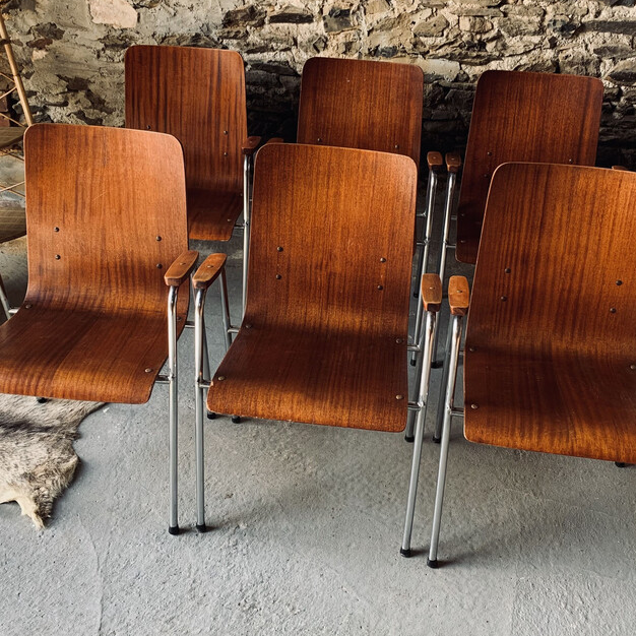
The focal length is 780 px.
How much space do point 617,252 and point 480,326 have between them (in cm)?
41

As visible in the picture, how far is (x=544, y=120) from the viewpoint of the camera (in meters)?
2.81

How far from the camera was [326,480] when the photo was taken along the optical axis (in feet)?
7.43

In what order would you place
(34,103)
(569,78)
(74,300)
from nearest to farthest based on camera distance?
1. (74,300)
2. (569,78)
3. (34,103)

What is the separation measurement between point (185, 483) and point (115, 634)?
20.4 inches

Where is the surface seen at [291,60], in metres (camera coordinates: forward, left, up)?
(3.22, 0.11, 1.08)

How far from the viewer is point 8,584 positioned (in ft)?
6.24

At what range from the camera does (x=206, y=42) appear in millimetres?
3217

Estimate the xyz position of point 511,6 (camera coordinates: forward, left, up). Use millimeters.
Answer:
(3078, -779, 1253)

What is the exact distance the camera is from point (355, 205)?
209 cm

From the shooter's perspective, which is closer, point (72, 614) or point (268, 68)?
point (72, 614)

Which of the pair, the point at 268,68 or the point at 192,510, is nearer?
the point at 192,510

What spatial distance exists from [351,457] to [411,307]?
996mm

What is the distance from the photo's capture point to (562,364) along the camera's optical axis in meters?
2.08

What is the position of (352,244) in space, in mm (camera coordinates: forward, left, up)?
(2120, -93, 202)

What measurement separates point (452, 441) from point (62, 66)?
89.9 inches

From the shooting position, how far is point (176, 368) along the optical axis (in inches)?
74.8

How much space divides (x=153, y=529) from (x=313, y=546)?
0.42m

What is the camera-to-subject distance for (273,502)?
2.18 m

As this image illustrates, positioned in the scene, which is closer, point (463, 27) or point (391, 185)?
point (391, 185)

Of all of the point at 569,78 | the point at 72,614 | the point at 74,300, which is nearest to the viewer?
the point at 72,614

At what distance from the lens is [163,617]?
183 centimetres

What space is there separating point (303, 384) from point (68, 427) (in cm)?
91
